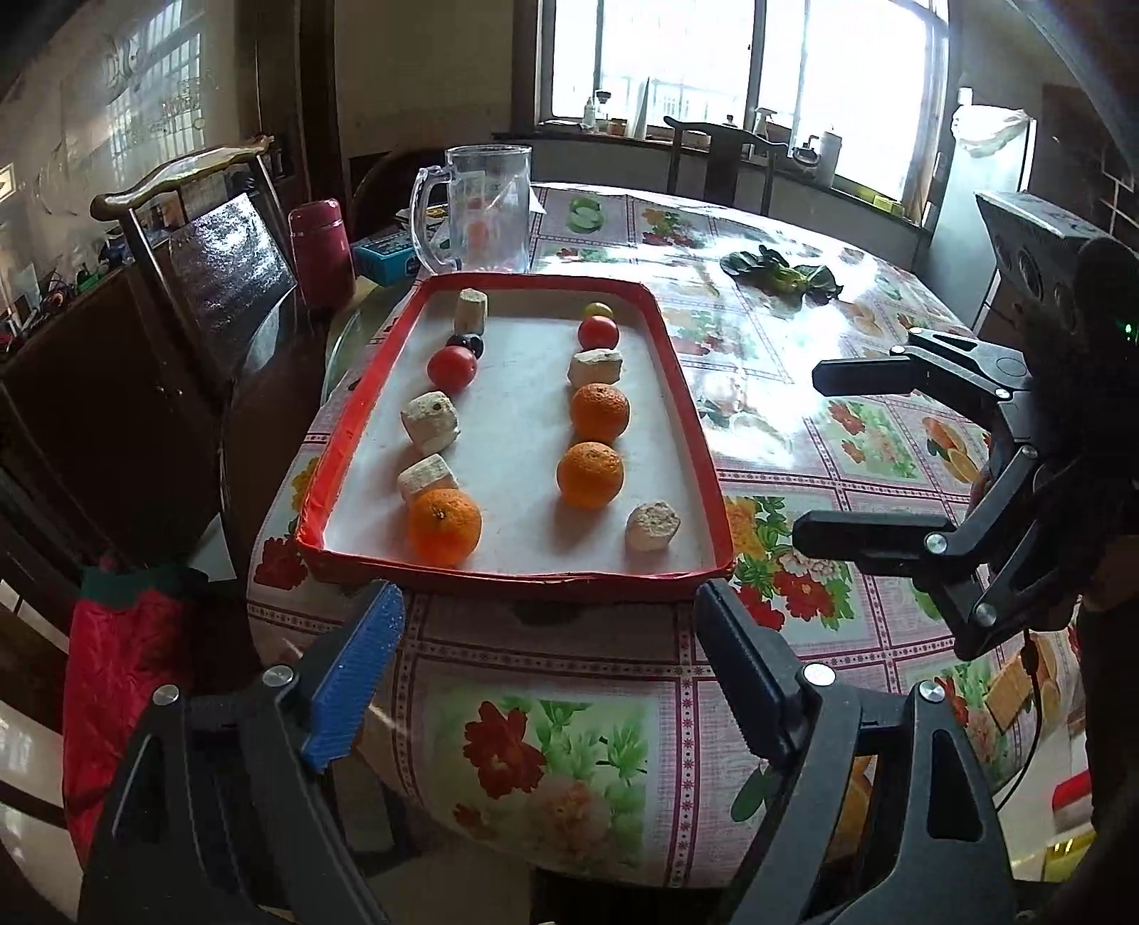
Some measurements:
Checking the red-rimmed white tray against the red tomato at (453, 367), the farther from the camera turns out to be the red tomato.
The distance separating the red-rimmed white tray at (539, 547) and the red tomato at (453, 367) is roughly 139 millimetres.
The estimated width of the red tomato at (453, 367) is 34 millimetres.
